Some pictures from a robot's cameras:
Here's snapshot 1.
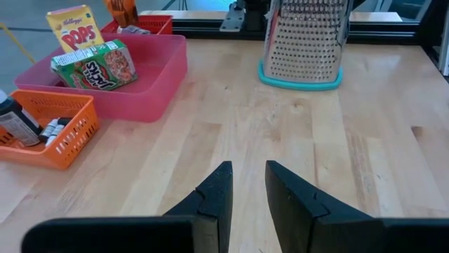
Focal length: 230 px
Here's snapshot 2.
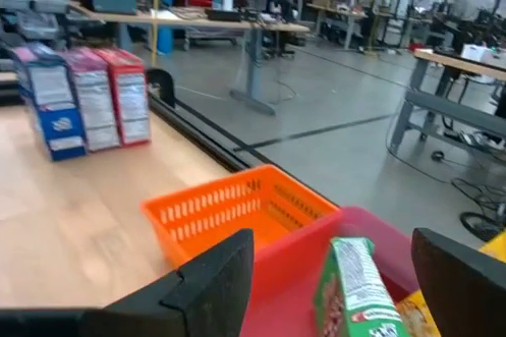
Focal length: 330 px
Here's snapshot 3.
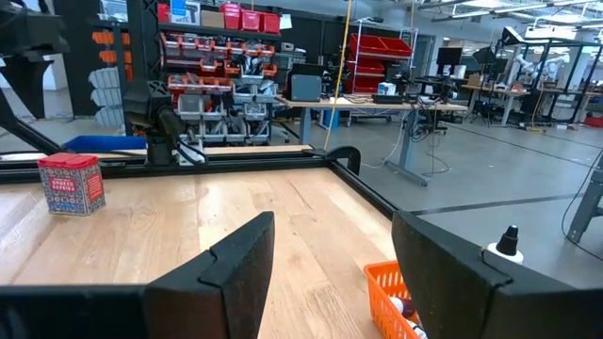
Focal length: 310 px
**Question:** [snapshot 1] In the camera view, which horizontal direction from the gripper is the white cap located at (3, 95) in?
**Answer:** left

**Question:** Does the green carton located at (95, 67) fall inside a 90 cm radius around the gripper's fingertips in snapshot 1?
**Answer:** yep

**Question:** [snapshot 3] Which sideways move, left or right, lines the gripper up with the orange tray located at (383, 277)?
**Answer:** right

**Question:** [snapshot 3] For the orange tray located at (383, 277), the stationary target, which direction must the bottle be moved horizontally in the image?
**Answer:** left

